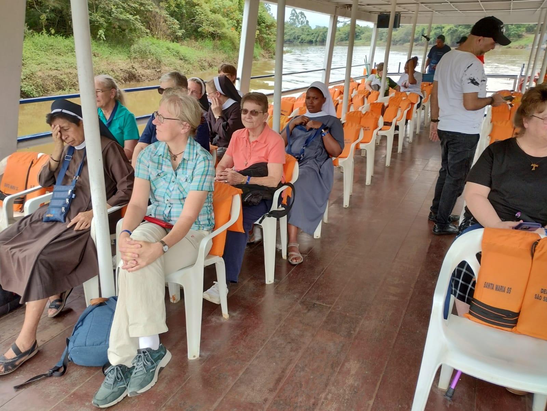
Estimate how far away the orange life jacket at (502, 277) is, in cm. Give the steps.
Edge pixels: (506, 229), (506, 330)
Physical span ≈ 35.8 cm
Apparent span = 330 - 229 = 101 px
Focal length ≈ 420 px
Distance = focal length · physical span / apparent span = 420 · 35.8 / 101 = 148.9 cm
